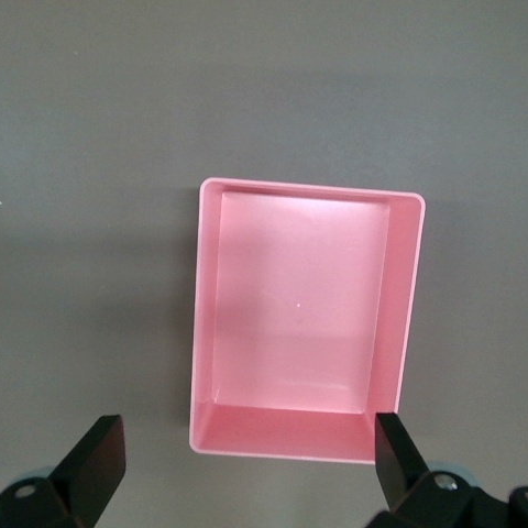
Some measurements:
Measured along the approach axis, the fingertips are short of the pink rectangular plastic bin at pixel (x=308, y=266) by 0.403 metres.
Going by the hand-eye camera, the hand must shift toward the pink rectangular plastic bin up.
Seen from the wrist camera, the pink rectangular plastic bin is offset from the fingertips by 0.056 metres to the right.
